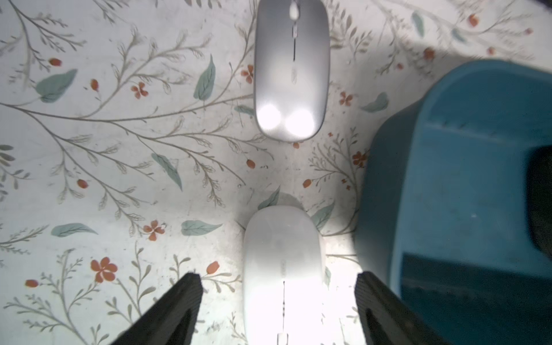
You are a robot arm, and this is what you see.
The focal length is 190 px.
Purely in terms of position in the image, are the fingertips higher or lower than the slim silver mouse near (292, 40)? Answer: lower
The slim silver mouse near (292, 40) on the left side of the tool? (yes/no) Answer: no
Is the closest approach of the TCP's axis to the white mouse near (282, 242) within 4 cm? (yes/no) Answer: yes
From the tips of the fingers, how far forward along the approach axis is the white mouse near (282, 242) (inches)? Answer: 1.6 in
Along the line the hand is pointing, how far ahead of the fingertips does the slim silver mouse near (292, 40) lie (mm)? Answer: 103 mm
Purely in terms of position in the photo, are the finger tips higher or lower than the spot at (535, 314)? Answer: higher
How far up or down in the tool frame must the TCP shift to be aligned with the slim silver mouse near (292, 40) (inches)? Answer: up: 4.1 in
